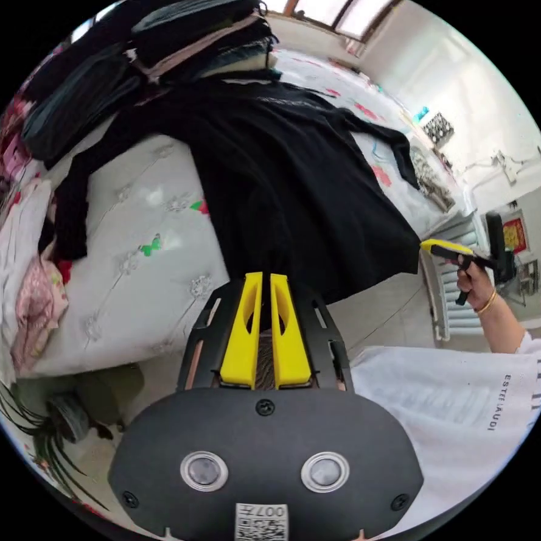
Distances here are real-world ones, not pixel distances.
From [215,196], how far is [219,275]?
0.125m

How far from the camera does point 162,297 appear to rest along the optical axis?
20.0 cm

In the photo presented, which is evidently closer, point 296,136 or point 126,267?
point 126,267

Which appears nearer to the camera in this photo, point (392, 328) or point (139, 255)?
point (139, 255)

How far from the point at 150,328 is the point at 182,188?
222mm

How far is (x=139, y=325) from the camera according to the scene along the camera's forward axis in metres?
0.185

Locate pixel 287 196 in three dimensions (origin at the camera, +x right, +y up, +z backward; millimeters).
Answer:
(28, 122, -269)

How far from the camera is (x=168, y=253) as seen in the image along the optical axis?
0.216 meters

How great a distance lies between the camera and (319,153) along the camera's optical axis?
29.6 centimetres

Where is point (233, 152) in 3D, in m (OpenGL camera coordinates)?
(-0.062, 0.202, -0.250)

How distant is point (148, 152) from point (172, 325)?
335 mm

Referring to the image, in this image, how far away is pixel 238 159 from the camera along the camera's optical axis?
24.9 centimetres

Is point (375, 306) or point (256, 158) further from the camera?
point (375, 306)

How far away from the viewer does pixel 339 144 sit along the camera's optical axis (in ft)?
1.039

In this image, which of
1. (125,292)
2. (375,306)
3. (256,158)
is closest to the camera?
(125,292)

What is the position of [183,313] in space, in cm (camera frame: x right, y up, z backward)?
(-11.5, -5.7, -20.5)

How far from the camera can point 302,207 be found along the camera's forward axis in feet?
0.891

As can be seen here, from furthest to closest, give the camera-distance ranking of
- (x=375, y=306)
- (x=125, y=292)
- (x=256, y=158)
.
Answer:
(x=375, y=306) > (x=256, y=158) > (x=125, y=292)

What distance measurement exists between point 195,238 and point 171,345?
158 millimetres

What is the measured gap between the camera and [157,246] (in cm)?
21.4

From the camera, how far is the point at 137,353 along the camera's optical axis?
0.616ft

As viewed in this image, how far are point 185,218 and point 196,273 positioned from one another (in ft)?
0.297

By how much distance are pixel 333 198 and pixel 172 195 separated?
276 millimetres
